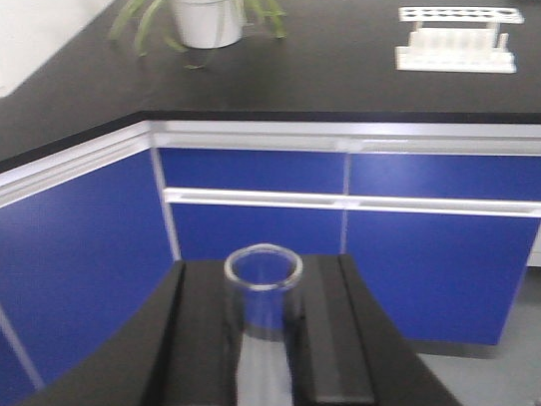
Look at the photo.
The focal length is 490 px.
Query: How far does the surface at (110,4) lie from the point of view of this shot?
Result: Its depth is about 1.376 meters.
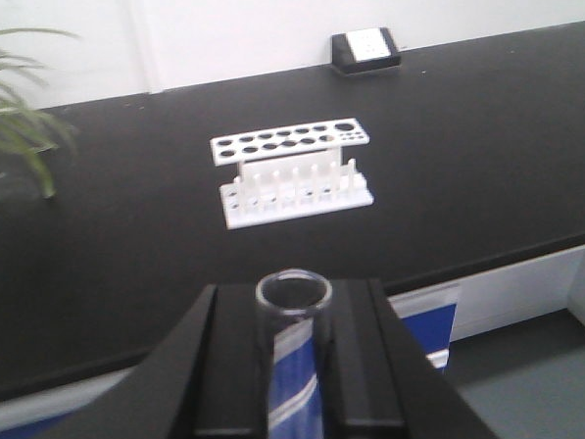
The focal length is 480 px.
Query: How far does the surface at (458,21) lie from the point of view of this shot?
Result: Its depth is about 1.235 meters.
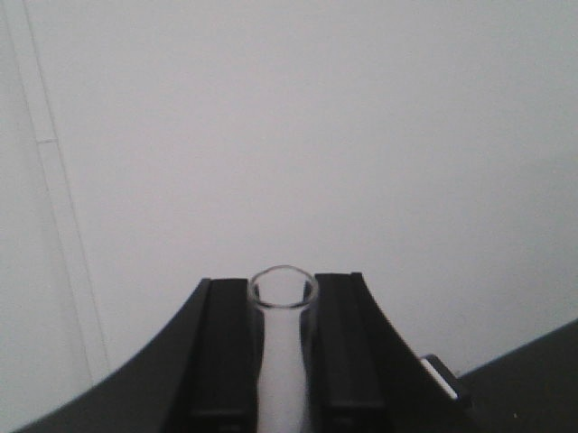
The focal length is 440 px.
Query: How far does the surface at (557,233) lie from the point of view of this shot?
Result: Its depth is about 1.042 meters.
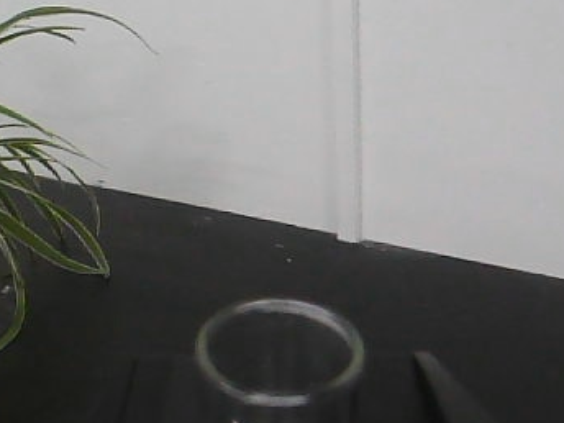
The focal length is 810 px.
Query: How far does the surface at (72,282) lie from the point of view of this shot?
Result: Its depth is about 0.903 meters.
